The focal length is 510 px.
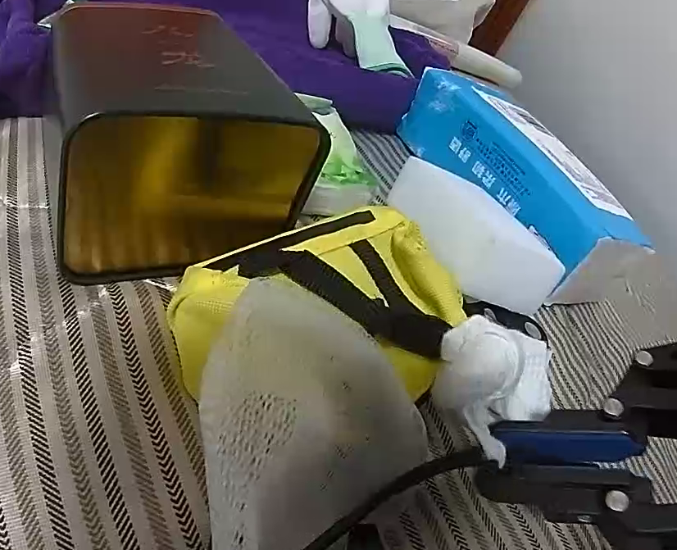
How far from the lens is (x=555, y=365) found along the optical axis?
232 mm

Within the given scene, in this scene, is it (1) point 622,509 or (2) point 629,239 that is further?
(2) point 629,239

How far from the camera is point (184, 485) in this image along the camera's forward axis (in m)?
0.12

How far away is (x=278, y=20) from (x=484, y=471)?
412 mm

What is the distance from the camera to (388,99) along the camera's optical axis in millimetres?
309

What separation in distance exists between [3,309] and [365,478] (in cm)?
11.8

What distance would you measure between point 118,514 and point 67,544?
0.02m

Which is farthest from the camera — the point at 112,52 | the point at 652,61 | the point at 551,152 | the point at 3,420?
the point at 652,61

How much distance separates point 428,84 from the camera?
0.30m

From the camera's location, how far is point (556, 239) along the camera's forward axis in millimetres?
244

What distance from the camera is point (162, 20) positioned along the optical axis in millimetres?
178

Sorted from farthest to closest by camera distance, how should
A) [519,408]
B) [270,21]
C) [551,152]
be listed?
[270,21] → [551,152] → [519,408]

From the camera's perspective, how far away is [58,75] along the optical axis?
0.441 ft

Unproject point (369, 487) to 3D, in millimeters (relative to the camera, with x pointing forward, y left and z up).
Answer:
(104, -7, -47)

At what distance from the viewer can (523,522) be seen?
15.8cm

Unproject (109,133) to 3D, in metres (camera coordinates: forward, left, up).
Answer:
(0.118, 0.057, 0.040)

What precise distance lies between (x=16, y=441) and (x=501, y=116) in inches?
11.18

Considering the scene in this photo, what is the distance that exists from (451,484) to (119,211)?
0.447 feet

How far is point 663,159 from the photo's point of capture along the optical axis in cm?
62.0

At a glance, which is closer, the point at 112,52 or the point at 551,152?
the point at 112,52

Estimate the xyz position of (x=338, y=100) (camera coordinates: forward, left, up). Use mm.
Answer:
(287, -2, 105)

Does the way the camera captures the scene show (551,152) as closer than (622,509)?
No

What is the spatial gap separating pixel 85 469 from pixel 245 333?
58mm
